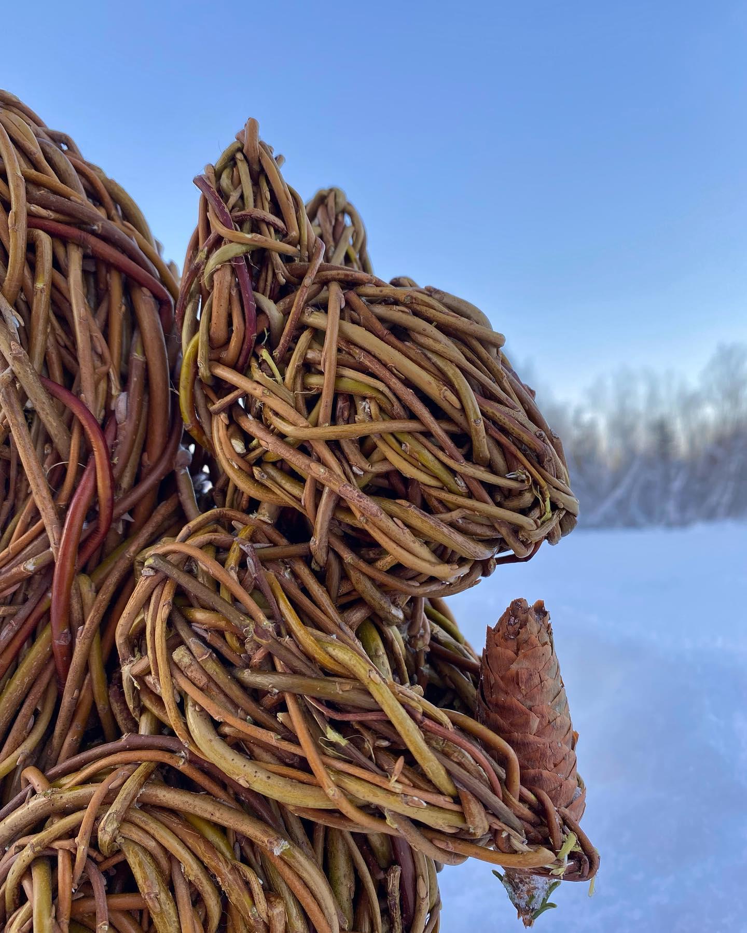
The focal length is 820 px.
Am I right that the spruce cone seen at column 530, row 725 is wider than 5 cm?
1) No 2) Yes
1
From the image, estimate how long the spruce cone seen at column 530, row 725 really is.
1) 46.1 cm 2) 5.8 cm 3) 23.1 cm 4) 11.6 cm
4
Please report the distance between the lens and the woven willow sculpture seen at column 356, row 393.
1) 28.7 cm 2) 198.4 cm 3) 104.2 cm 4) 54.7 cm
1
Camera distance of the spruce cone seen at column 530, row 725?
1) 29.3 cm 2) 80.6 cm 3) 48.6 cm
1
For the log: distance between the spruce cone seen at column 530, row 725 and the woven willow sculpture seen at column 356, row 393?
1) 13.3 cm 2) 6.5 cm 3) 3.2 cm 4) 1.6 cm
1
